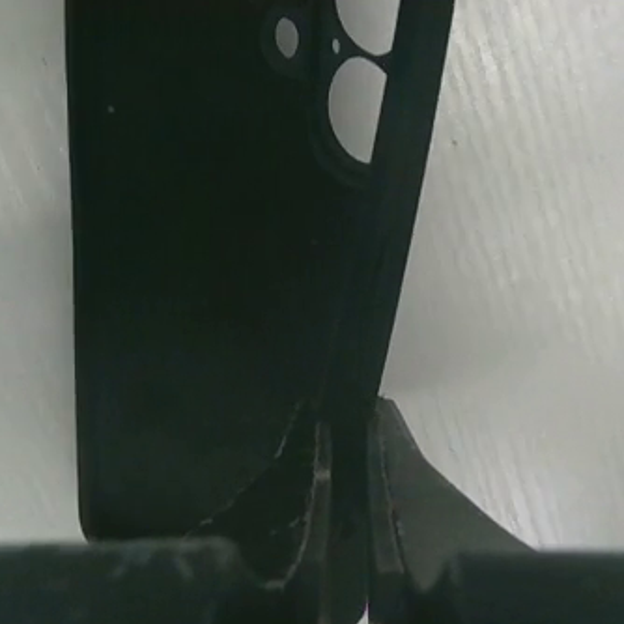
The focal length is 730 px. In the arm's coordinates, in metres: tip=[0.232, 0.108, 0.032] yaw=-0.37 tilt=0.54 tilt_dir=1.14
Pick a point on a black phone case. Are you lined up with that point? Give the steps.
Black phone case: pixel (240, 249)
Spot straight below the gripper: (352, 396)
Offset right in the image ≈ -0.024 m
Offset up in the image ≈ 0.031 m
Image right, in the arm's axes = (cos(yaw), sin(yaw)) = (cos(-0.37), sin(-0.37)) = (0.932, -0.362)
Image up, in the arm's axes = (-sin(yaw), cos(yaw)) = (0.362, 0.932)
Move = offset right * image right + offset up * image up = -0.024 * (0.932, -0.362) + 0.031 * (0.362, 0.932) = (-0.011, 0.038) m
Target = tip + move = (0.232, 0.108) + (-0.011, 0.038) = (0.221, 0.146) m
Distance to move = sqrt((-0.011)^2 + 0.038^2) = 0.040 m
Lined up (within 0.02 m)? 0.040 >= 0.02, so no
